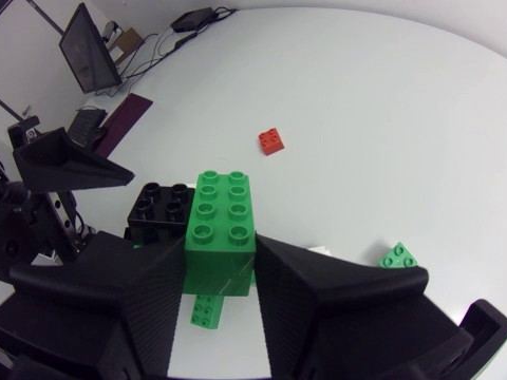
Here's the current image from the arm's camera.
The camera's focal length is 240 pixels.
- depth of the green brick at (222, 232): 10.6 cm
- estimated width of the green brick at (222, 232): 3.0 cm
